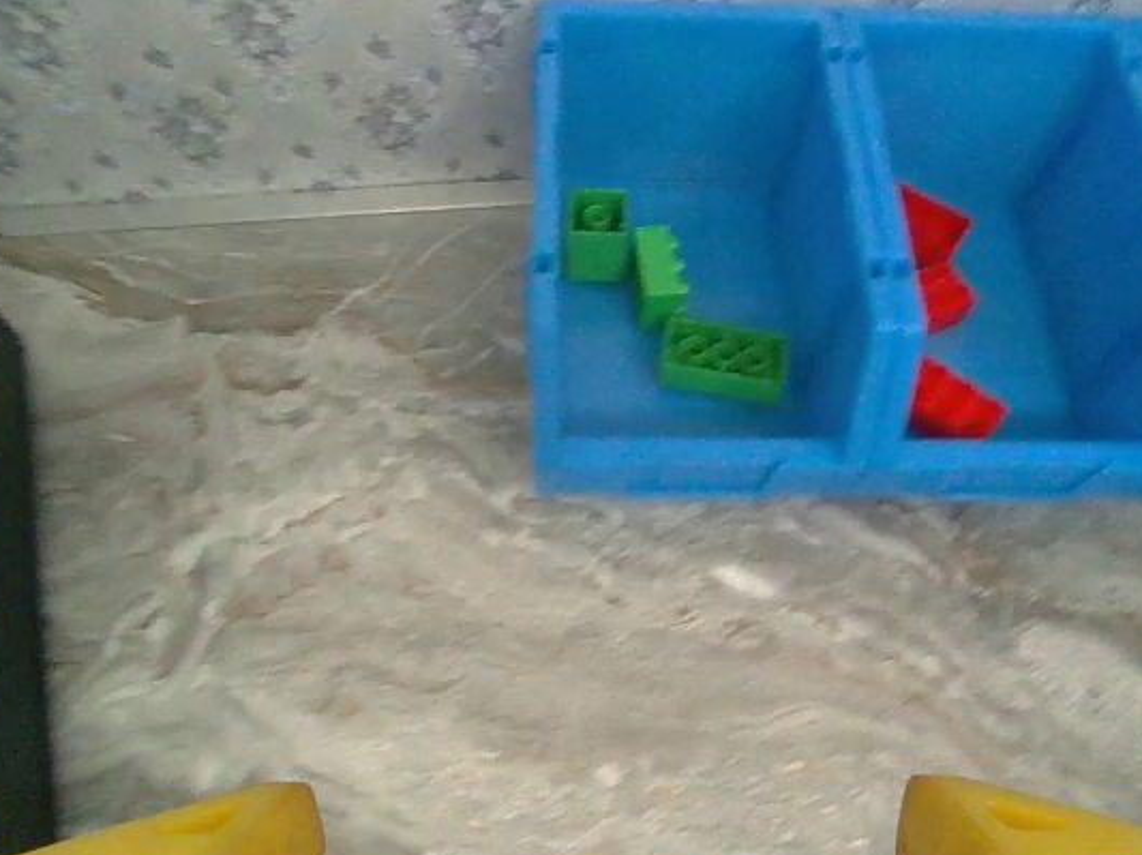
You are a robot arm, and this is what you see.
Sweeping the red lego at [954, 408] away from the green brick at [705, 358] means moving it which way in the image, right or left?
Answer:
right
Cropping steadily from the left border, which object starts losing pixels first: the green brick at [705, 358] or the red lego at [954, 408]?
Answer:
the green brick
